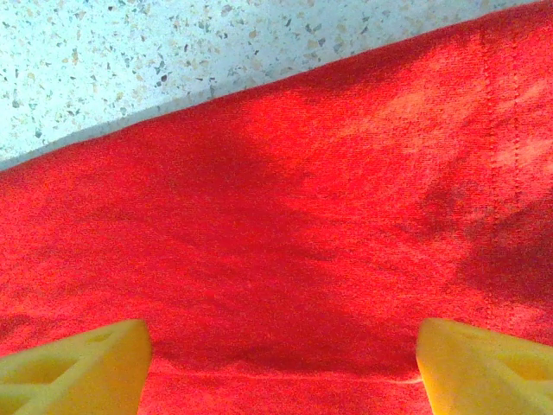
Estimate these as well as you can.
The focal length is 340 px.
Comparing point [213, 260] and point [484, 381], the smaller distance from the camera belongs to point [484, 381].
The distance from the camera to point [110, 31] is 0.136 m.
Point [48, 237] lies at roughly 0.167 m from the camera.
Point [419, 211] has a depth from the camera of 0.117 m.
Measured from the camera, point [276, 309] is 0.142 m away.
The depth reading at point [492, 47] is 0.090 m.
